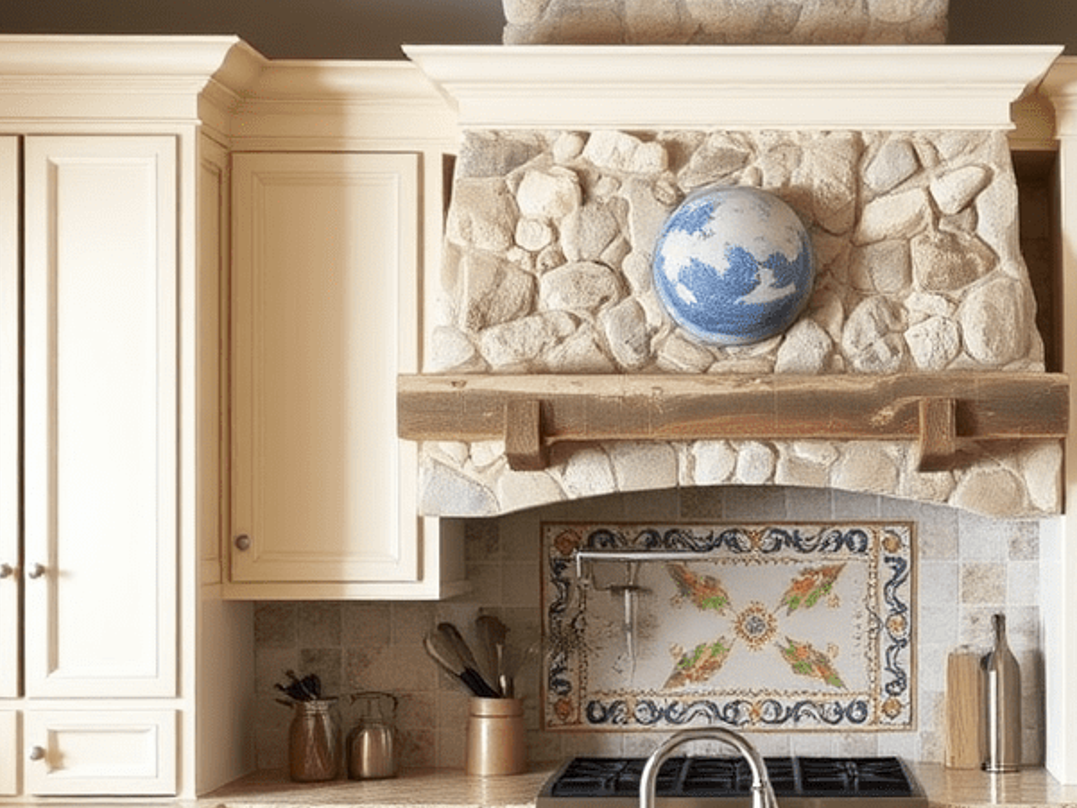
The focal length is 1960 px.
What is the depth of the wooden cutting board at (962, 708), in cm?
484.0
